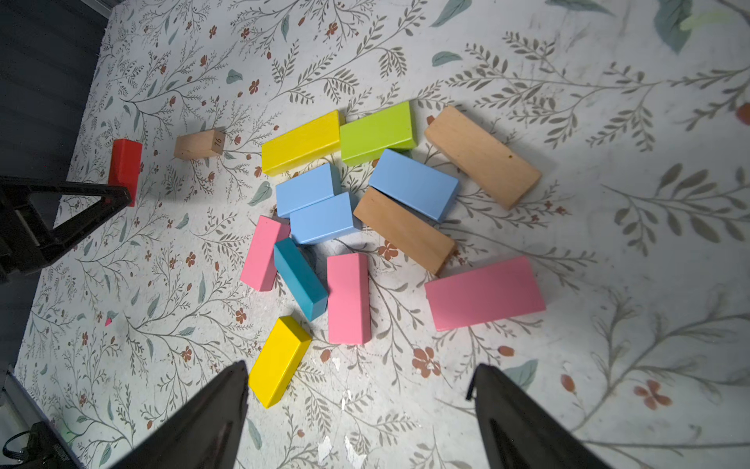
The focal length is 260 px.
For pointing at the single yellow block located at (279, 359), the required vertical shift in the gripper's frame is down.
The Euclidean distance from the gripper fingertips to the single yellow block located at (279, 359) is 0.141 m.
